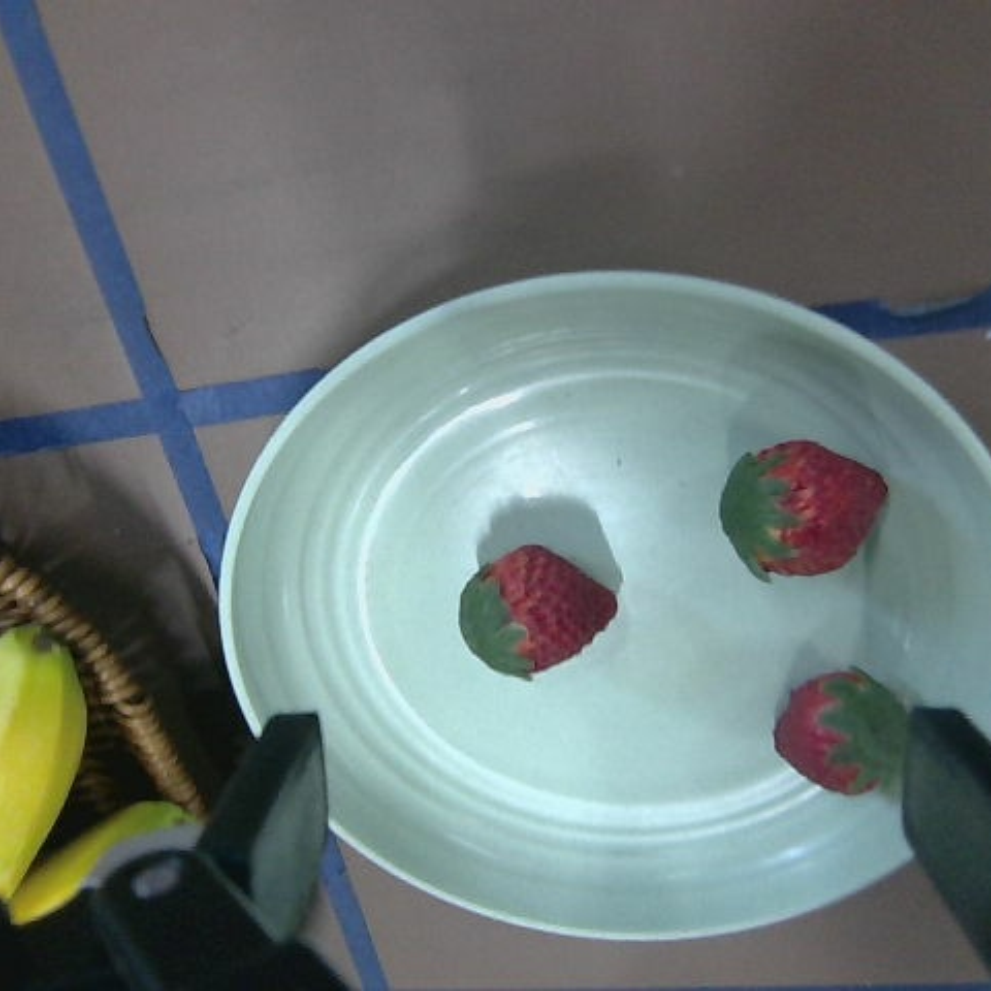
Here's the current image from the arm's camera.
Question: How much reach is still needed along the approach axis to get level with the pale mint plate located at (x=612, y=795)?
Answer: ~107 mm.

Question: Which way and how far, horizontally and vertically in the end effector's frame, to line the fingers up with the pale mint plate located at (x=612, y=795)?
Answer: 6 mm to the right; 73 mm down.

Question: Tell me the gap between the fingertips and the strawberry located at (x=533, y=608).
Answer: ~67 mm.

